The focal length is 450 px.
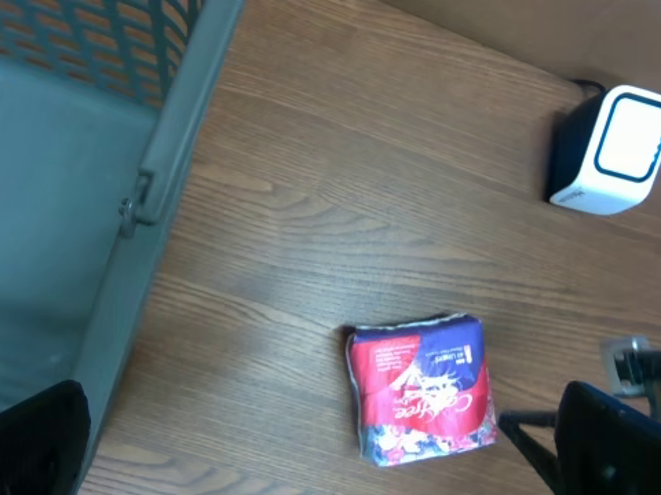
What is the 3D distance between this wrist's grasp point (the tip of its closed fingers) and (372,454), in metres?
0.353

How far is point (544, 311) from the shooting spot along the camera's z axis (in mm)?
520

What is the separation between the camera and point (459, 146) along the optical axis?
0.525m

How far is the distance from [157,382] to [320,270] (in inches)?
7.65

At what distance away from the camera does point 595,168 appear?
1.580ft

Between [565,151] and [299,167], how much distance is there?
0.309m

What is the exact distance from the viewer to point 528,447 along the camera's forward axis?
0.371 m

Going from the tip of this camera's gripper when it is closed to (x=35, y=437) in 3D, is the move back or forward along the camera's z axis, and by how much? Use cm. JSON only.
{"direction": "back", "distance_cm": 2.1}

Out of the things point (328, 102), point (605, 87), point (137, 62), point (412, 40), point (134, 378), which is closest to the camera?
point (137, 62)

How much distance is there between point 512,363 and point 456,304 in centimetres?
9.3

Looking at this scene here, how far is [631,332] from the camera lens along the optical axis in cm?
54.1

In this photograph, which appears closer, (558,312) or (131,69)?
(131,69)

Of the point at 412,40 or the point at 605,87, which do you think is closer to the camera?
the point at 412,40

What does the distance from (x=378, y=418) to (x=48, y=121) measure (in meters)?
0.419

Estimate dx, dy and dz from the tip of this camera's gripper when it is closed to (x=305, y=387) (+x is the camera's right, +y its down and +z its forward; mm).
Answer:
(-22, 107, 357)

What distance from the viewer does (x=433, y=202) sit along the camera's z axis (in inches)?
20.03

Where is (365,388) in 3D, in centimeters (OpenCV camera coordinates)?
(3.2, 13.0, 41.3)

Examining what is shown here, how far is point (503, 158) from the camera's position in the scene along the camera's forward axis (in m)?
0.535

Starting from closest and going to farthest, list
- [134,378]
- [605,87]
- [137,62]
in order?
[137,62] < [134,378] < [605,87]

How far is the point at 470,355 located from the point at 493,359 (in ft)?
0.273

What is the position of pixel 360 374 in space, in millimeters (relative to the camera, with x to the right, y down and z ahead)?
(27, 119, 417)

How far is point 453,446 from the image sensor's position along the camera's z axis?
414 mm

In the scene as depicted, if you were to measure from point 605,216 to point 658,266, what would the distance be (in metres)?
0.093

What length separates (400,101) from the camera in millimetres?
517

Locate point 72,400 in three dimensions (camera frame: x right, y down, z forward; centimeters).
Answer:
(-5.0, 3.0, 8.5)

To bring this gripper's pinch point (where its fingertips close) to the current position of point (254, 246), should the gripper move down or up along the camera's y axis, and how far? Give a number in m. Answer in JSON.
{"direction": "up", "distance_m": 0.035}

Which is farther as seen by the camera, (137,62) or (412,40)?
(412,40)
